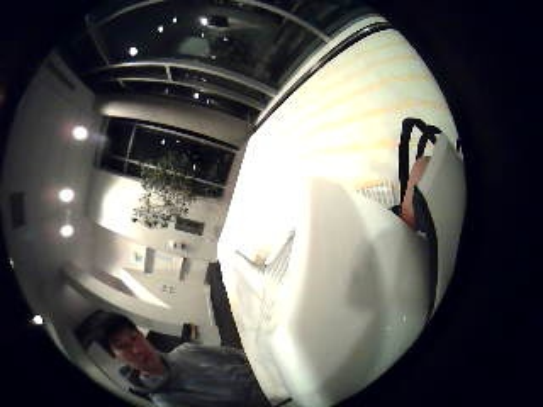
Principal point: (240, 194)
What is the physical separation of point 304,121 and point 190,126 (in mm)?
2359

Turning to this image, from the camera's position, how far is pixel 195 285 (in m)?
3.028

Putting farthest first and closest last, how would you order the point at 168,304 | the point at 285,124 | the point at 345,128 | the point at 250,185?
the point at 168,304 → the point at 250,185 → the point at 285,124 → the point at 345,128

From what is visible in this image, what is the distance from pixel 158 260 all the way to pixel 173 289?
2.801 ft

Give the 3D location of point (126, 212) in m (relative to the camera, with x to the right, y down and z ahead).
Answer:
(-2.708, 0.436, 2.451)

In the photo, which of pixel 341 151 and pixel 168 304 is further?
pixel 168 304

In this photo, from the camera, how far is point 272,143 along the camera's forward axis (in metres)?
0.541

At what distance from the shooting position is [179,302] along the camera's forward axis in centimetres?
229.8

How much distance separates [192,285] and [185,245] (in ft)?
4.171

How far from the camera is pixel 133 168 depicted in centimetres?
281.4

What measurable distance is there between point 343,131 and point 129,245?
4.111 metres

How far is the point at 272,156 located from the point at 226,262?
569 mm

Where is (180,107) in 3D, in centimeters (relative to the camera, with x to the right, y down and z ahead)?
(-105.7, -153.0, 190.6)

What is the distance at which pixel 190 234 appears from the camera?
2951 millimetres

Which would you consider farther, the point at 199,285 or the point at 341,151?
the point at 199,285

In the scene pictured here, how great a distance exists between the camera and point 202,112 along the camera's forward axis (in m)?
2.035

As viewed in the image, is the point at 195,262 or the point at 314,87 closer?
the point at 314,87

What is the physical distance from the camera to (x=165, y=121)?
6.683 feet

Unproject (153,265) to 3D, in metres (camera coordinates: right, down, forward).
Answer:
(-2.286, 1.865, 2.755)

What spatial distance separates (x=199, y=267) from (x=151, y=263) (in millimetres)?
1282

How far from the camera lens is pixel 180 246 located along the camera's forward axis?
9.200 feet

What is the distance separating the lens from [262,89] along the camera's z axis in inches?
61.30

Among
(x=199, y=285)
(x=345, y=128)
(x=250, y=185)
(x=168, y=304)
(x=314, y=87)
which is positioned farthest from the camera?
(x=199, y=285)
